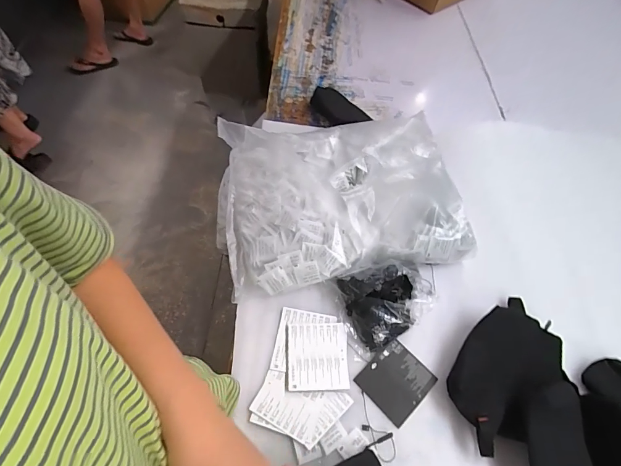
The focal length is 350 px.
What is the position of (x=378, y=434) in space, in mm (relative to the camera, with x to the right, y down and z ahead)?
(95, 283, 489)

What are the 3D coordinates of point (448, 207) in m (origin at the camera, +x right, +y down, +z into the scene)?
(0.246, -0.045, 0.621)

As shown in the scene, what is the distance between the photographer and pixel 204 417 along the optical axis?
0.285m

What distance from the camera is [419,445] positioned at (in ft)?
1.608

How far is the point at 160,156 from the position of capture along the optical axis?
185.6 cm

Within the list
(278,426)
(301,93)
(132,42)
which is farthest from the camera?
(132,42)

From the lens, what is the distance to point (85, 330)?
211 millimetres

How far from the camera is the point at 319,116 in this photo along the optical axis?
2.867ft

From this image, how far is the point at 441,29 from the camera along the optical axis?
114.0cm

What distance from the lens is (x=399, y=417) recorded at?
503 mm

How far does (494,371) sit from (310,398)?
27.3 cm

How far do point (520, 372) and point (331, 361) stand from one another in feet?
0.904

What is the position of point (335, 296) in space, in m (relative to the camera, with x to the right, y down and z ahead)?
(0.042, 0.107, 0.587)

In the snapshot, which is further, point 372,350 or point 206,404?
point 372,350

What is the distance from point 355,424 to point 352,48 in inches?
40.50

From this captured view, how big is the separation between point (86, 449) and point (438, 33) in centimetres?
134.0

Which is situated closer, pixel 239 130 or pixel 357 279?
pixel 357 279

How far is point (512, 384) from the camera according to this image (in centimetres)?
49.8

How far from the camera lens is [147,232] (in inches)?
61.68

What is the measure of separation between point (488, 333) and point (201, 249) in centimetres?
120.2

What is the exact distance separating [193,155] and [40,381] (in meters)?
1.760

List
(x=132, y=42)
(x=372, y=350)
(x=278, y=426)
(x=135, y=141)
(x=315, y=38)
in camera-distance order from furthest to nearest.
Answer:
(x=132, y=42) > (x=135, y=141) > (x=315, y=38) > (x=372, y=350) > (x=278, y=426)

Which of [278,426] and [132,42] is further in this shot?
[132,42]
